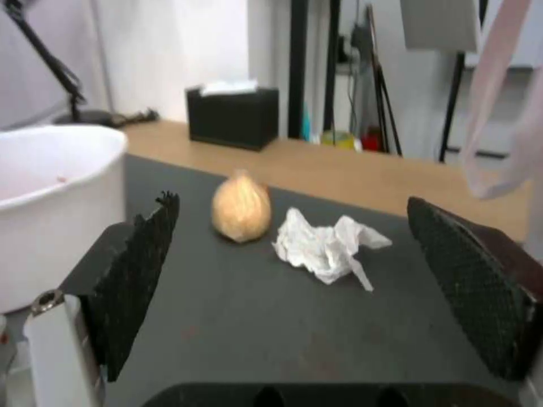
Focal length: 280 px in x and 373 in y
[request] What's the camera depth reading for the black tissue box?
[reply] Its depth is about 65.8 centimetres.
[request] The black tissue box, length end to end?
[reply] Probably 23.0 centimetres.
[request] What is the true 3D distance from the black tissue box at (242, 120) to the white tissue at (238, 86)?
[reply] Just about 6.1 centimetres.
